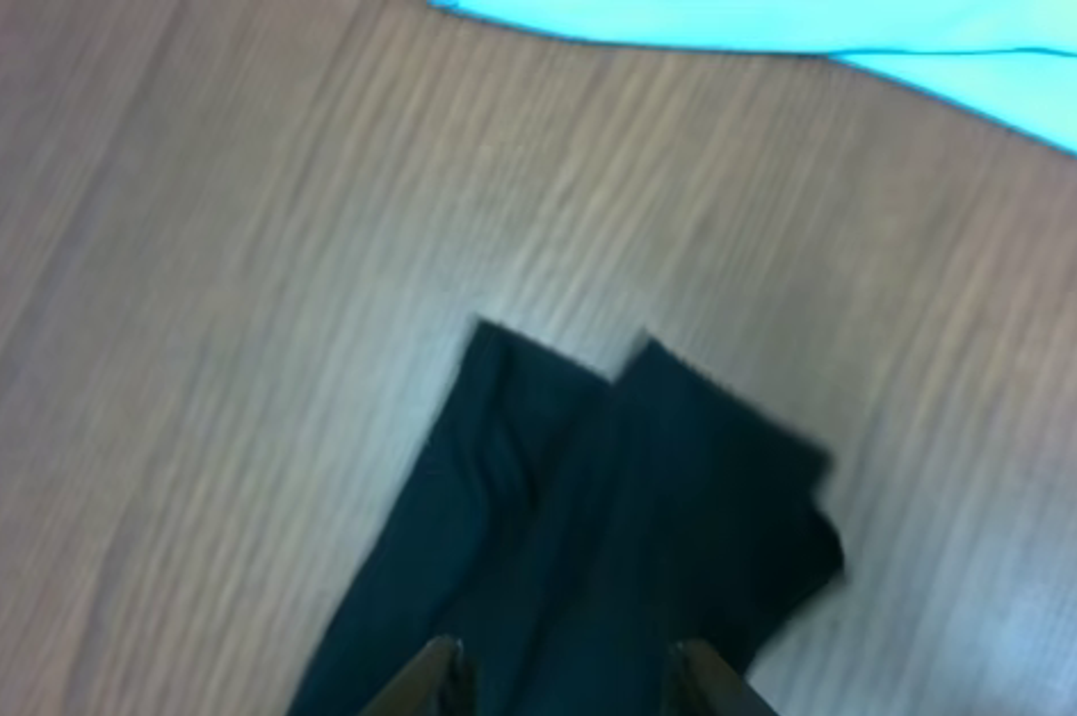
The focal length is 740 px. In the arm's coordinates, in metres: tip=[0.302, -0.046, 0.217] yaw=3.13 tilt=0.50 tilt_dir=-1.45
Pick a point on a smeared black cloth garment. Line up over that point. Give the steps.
Smeared black cloth garment: at (605, 532)
Going straight down, the gripper lands at: (604, 521)
Gap right in the image ≈ 0.001 m
Gap up in the image ≈ -0.005 m
Image right, in the arm's axes = (cos(yaw), sin(yaw)) = (cos(3.13), sin(3.13)) = (-1.000, 0.012)
Image up, in the arm's axes = (-sin(yaw), cos(yaw)) = (-0.012, -1.000)
Move = gap right × image right + gap up × image up = 0.001 × (-1.000, 0.012) + (-0.005) × (-0.012, -1.000) = (-0.001, 0.005) m
Goal = tip + move = (0.302, -0.046) + (-0.001, 0.005) = (0.301, -0.041) m
Distance to move = √((-0.001)² + 0.005²) = 0.005 m
Already lined up (within 0.02 m)? 0.005 < 0.02, so yes
